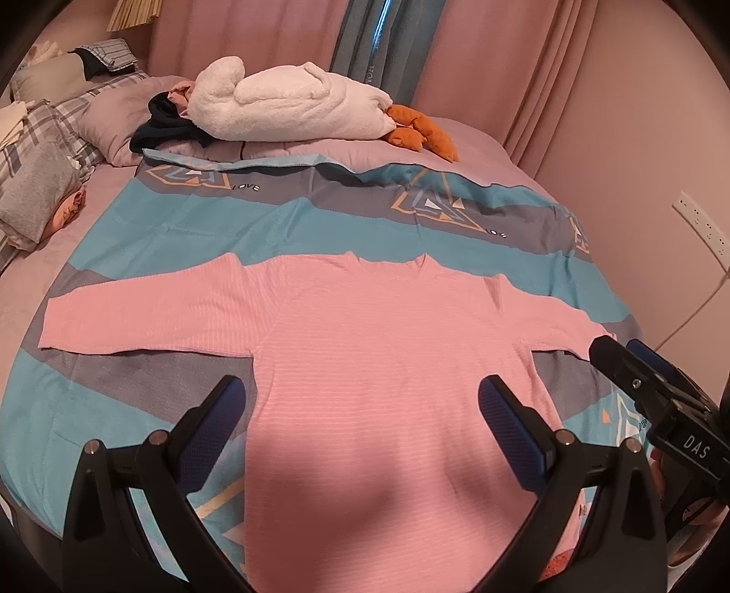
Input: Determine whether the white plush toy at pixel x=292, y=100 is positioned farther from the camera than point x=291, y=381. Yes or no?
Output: yes
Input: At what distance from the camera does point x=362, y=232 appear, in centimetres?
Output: 48.0 centimetres
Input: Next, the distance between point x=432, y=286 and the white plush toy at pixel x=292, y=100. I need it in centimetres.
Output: 48.7 centimetres
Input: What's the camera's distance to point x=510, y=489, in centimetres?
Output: 22.1 centimetres
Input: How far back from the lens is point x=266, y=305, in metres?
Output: 0.322 metres
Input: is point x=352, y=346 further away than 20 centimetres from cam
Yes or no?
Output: yes
